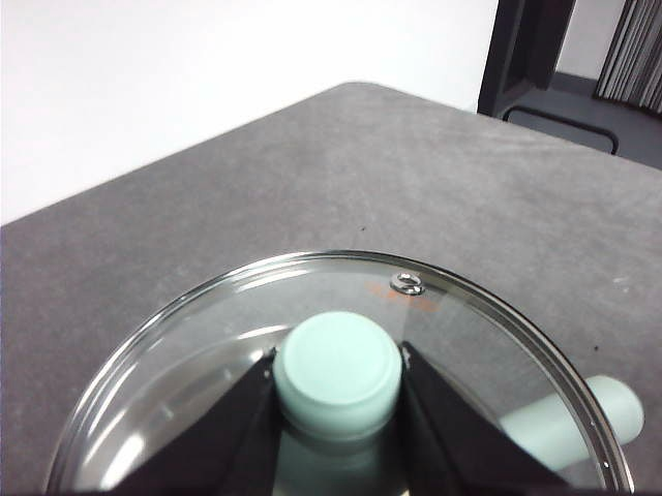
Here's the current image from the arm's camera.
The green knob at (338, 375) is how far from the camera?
10.5 centimeters
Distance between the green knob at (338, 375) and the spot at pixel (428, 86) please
110.3 centimeters
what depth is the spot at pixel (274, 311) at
17.6 centimeters
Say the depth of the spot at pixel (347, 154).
64.2 centimeters
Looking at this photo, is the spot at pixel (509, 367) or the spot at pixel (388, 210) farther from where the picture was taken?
the spot at pixel (388, 210)
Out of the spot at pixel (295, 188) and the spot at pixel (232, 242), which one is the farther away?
the spot at pixel (295, 188)
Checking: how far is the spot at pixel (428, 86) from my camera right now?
110.7 centimeters
